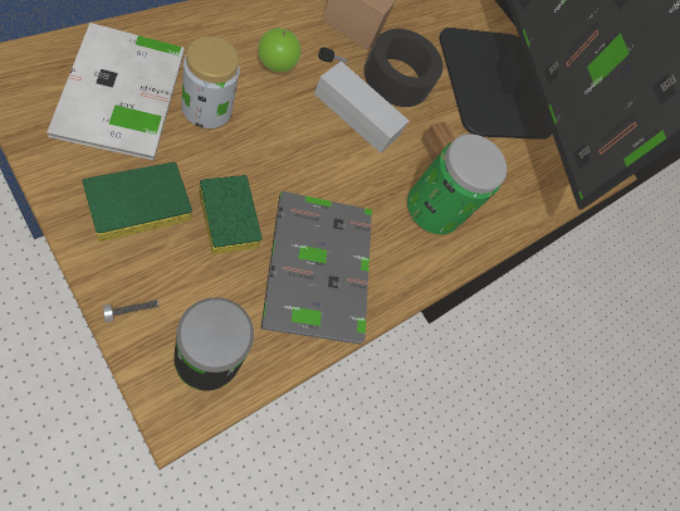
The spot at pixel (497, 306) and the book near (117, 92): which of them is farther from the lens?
The spot at pixel (497, 306), by depth.
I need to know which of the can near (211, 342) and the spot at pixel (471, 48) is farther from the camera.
The spot at pixel (471, 48) sits farther back.
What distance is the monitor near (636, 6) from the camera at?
The monitor near (636, 6) sits about 26in away.
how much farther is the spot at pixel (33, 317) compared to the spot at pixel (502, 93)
That's about 19in.
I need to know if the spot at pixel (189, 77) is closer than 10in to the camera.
nope
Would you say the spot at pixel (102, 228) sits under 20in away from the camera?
nope
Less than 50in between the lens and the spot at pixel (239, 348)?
yep
